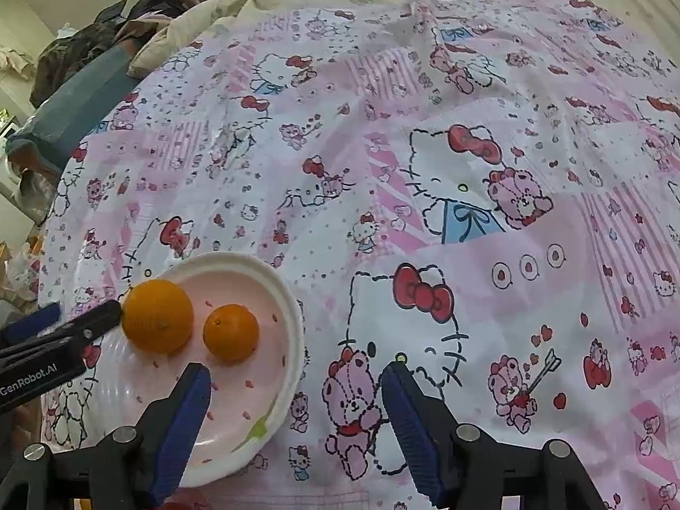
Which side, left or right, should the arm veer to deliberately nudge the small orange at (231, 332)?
left
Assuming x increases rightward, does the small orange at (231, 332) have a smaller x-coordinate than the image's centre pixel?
yes
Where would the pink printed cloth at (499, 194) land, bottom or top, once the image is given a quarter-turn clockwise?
bottom
